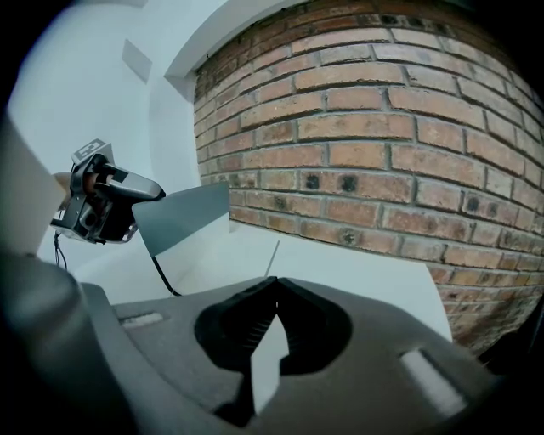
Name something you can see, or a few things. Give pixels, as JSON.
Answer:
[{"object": "cover", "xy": [183, 217]}]

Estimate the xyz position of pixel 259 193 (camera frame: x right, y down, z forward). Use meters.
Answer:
(-0.042, -0.065, 0.373)

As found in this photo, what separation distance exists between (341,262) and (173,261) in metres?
0.390

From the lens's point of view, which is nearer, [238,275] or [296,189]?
[238,275]

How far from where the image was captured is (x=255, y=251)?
300mm

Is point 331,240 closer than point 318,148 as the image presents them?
No

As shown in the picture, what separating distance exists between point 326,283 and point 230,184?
40.4 centimetres

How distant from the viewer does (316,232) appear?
1.025 ft

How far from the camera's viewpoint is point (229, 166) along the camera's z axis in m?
0.407

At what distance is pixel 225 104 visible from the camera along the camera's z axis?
1.106 feet

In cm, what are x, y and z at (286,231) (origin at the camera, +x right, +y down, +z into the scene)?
(3.6, 4.7, 36.3)

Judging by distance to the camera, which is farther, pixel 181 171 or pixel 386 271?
pixel 181 171

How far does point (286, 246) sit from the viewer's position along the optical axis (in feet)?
1.022

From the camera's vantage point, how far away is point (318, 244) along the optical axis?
312mm

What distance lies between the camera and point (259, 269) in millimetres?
241

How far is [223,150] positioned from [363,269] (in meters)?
0.521

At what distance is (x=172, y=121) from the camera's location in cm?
38.7

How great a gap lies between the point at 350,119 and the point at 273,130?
180mm
